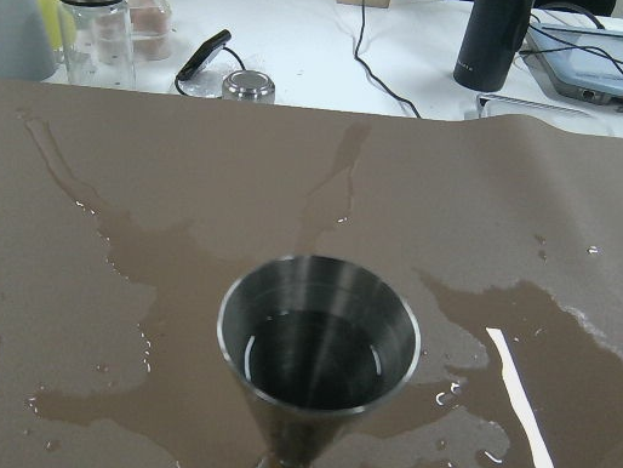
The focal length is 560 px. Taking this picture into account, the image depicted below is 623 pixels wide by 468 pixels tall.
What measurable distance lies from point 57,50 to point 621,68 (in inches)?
28.75

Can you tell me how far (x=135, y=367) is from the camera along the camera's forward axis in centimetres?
25.2

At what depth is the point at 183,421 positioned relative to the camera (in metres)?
0.235

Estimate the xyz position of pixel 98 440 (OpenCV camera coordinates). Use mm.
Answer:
(-86, 83, 224)

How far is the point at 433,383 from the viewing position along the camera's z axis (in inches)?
10.44

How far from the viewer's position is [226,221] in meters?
0.340

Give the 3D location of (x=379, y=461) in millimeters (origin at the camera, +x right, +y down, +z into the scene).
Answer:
(28, 94, 232)

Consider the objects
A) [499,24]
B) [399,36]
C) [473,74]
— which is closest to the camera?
[499,24]

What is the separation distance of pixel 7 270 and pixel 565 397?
0.931 feet

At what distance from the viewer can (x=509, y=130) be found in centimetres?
45.0

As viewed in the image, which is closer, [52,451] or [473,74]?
[52,451]

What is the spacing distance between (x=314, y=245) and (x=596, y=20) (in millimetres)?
917

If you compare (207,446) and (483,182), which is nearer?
(207,446)

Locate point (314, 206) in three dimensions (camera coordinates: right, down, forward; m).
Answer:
(0.002, -0.017, 0.360)

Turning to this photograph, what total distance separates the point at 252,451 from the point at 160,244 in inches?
5.35

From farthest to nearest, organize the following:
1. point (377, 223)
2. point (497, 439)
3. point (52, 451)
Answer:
point (377, 223)
point (497, 439)
point (52, 451)

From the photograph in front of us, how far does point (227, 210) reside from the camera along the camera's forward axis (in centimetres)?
34.8

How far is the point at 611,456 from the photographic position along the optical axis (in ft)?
0.809

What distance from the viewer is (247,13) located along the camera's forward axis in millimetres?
903

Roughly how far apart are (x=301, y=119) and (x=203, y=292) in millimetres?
200

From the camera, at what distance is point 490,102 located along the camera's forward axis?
2.209ft

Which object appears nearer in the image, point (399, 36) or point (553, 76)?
point (553, 76)

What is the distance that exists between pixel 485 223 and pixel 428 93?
1.394 ft
